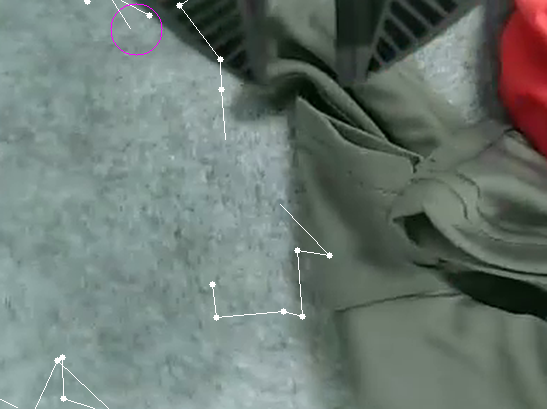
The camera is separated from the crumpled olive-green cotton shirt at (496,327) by 19.2 cm.
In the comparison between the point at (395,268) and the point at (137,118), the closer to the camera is the point at (395,268).
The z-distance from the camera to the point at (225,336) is 25.5 cm.
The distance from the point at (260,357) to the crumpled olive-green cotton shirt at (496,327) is 9.9 cm.
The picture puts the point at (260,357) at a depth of 25.5 cm.
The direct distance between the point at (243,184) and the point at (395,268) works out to 7.7 cm.
